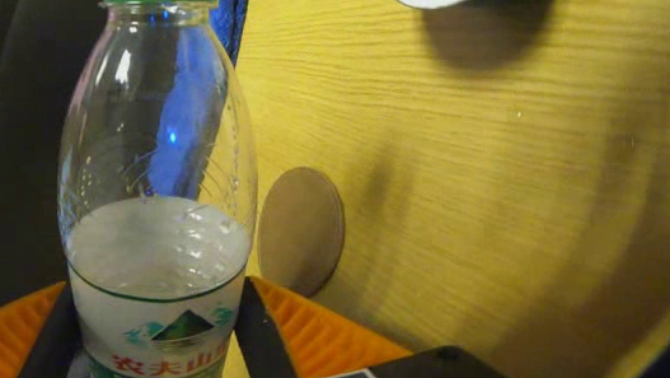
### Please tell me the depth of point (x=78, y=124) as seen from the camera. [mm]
83

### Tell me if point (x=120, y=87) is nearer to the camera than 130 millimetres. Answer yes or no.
Yes

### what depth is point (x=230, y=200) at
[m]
0.105

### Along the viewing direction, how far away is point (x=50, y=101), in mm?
383

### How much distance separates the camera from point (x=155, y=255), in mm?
96

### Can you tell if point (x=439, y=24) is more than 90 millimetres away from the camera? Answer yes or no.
Yes

